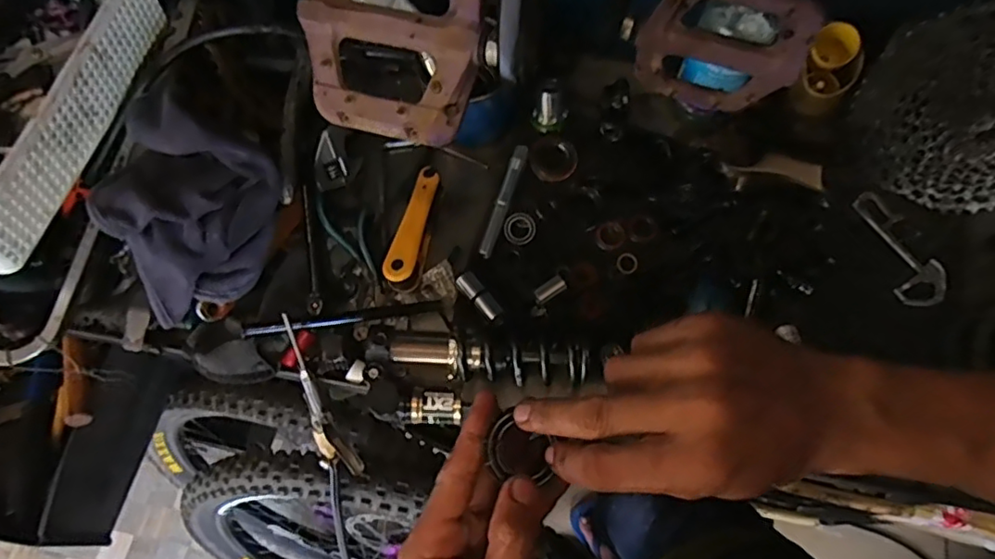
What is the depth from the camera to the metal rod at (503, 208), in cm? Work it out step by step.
Opposite edges: (523, 145), (482, 257)
Real size across the line of sight ≈ 12.4 cm
Size in pixels = √((523 − 482)² + (257 − 145)²) = 119 px
Focal length ≈ 590 px
Distance from the camera = focal length × real size ÷ size in pixels = 590 × 12.4 ÷ 119 = 61.5 cm
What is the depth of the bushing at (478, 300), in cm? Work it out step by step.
Opposite edges: (459, 275), (501, 324)
Real size across the line of sight ≈ 6.3 cm
Size in pixels = √((501 − 459)² + (324 − 275)²) = 65 px
Distance from the camera = focal length × real size ÷ size in pixels = 590 × 6.3 ÷ 65 = 57.2 cm
